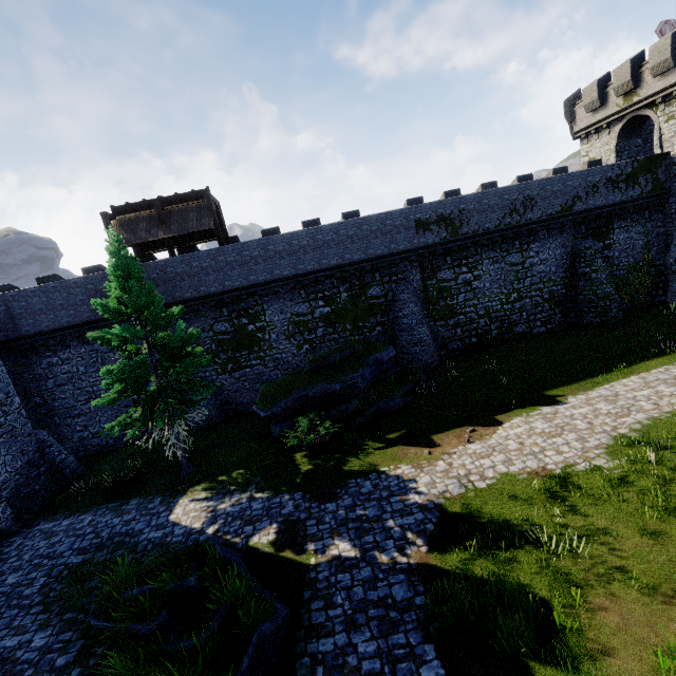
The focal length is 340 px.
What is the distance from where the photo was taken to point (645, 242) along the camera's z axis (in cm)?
2438

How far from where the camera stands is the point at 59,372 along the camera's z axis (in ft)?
67.5

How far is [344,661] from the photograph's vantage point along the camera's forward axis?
21.7 ft

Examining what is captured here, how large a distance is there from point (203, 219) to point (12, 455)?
49.3 ft

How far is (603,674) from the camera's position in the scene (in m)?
5.66

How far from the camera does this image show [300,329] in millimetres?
22109

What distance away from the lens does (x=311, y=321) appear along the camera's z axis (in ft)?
72.6

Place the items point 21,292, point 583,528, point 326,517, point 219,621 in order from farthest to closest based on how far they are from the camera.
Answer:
point 21,292
point 326,517
point 583,528
point 219,621

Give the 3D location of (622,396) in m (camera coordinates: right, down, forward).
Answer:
(11.60, 2.39, 13.77)

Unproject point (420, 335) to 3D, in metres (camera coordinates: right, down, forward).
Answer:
(5.34, -0.17, 21.78)

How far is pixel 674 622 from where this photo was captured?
6008 millimetres

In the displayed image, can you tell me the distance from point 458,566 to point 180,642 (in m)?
6.33

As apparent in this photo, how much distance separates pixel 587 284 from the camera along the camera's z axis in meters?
23.1

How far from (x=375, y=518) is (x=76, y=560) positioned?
1049 cm

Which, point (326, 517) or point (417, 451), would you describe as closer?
point (326, 517)

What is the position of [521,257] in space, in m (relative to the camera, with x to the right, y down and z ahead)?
(12.64, -5.57, 23.31)

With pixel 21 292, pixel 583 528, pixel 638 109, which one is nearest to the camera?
pixel 583 528

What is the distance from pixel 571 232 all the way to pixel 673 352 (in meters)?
10.5

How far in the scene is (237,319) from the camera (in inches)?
845

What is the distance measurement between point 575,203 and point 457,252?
850 cm

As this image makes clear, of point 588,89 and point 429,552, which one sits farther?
point 588,89

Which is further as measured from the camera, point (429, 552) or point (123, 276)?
point (123, 276)

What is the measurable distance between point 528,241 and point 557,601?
2194 centimetres
